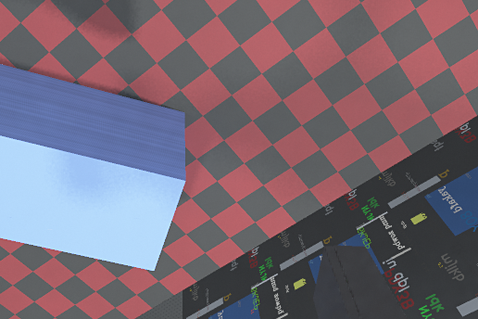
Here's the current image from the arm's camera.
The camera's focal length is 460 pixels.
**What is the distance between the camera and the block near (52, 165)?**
~19.1cm

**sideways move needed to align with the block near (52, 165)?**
4.6cm to the left

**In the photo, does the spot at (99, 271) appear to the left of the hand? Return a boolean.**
true

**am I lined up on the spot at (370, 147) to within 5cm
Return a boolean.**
false

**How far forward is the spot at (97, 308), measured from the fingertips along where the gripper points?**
~13.5cm

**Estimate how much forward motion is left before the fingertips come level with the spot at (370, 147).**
~14.2cm

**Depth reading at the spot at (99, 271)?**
~30.6cm

